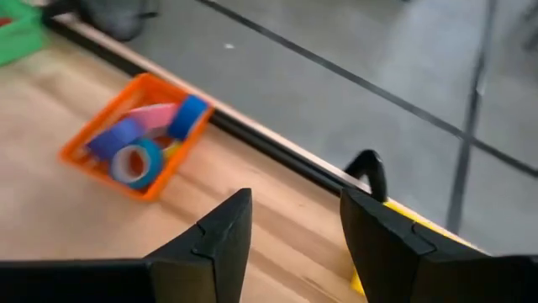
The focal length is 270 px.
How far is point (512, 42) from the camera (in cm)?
241.9
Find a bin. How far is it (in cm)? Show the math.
Pixel: (84, 156)
Edge pixels: (103, 109), (181, 163)
Size in the image = sqrt((181 - 103)^2 + (163 - 109)^2) = 95 px
Actual size ≈ 11.7 cm
Depth = focal length * actual size / size in the image = 270 * 11.7 / 95 = 33.3 cm
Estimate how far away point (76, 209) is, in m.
0.323
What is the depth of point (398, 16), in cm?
230.5
